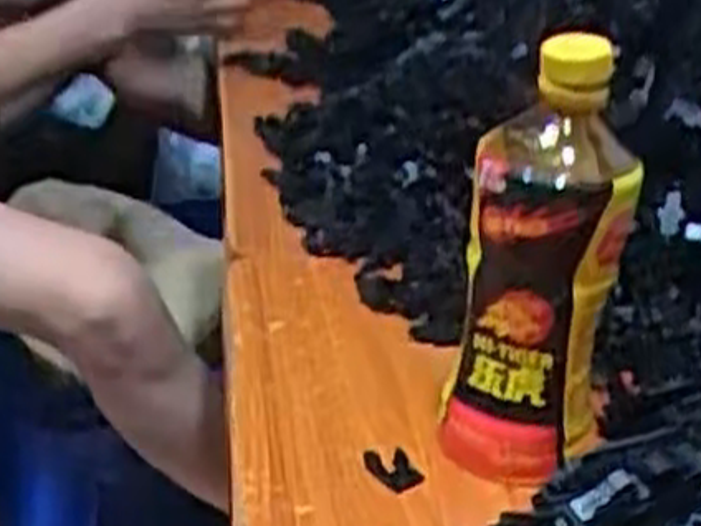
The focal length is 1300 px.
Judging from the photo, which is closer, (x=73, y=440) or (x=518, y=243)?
(x=518, y=243)

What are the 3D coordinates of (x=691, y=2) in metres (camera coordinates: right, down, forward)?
(0.208, -0.159, 0.786)

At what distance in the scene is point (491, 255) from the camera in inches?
21.93

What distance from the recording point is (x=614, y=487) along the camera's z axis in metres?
0.533

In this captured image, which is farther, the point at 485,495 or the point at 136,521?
the point at 136,521

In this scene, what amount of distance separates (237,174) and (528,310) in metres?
0.379

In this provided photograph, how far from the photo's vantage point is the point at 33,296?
1080 millimetres

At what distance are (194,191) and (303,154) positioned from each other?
1.024m

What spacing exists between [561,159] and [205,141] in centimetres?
120.8

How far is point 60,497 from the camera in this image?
1.597 metres

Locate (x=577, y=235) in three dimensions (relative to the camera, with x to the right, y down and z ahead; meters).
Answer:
(0.095, -0.011, 0.541)

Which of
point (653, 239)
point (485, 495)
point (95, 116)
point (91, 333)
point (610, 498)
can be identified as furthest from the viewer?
point (95, 116)

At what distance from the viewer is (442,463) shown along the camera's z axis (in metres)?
0.601

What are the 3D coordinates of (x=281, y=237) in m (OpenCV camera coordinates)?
(-0.044, -0.016, 0.842)

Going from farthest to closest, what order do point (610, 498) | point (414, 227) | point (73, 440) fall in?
point (73, 440), point (414, 227), point (610, 498)

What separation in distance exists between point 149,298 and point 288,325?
405 millimetres

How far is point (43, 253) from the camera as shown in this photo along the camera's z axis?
41.54 inches

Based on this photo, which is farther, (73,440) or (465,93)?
(73,440)

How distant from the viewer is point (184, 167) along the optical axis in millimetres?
1860

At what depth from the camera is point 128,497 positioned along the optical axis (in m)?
1.491

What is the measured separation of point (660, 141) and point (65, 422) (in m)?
0.942

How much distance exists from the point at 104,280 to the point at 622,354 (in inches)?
19.86

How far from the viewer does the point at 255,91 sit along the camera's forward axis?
1149mm
